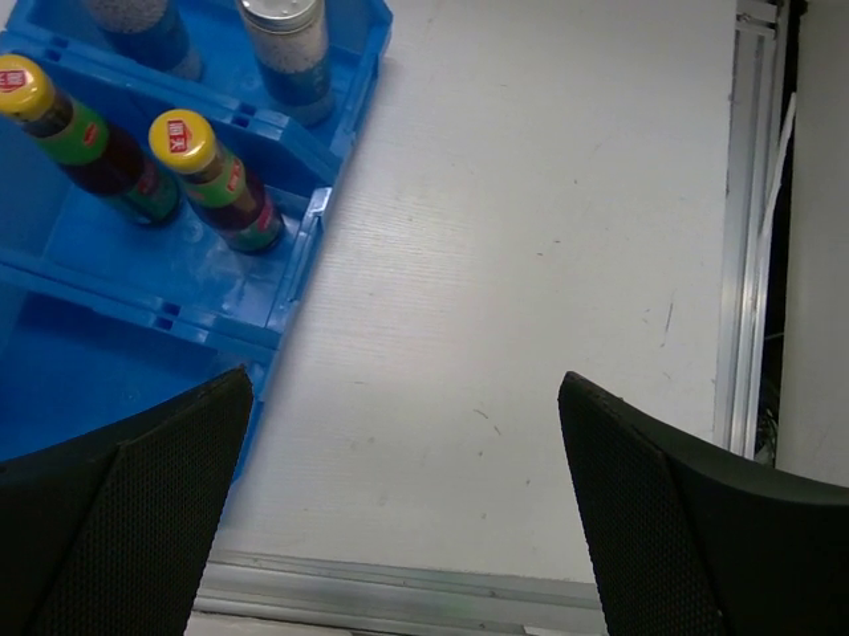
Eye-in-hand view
For the blue bin seen at (x=122, y=314), what's the left/right correction for the gripper? I need it in centimeters. -> left: 19.8
In which lateral direction, left or right, does the slim bottle seen at (x=93, y=151) sit relative to the gripper? -> left
The slim bottle seen at (x=93, y=151) — how far ahead of the fingertips along the approach axis? I need it in centimeters. Just the number. -> 21.5
How far forward must the end effector still travel before its fingertips draw even with the blue bin seen at (x=122, y=314)? I need it in centimeters. Just the number. -> 14.2
